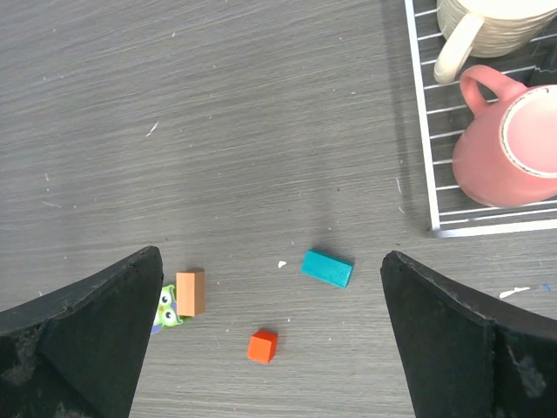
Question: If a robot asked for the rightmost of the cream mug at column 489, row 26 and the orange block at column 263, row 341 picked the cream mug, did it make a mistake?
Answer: No

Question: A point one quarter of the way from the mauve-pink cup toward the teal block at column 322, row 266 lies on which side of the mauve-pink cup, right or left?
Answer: Left

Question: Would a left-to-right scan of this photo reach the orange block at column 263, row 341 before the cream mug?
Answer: Yes

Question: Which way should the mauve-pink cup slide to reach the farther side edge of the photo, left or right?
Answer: Left

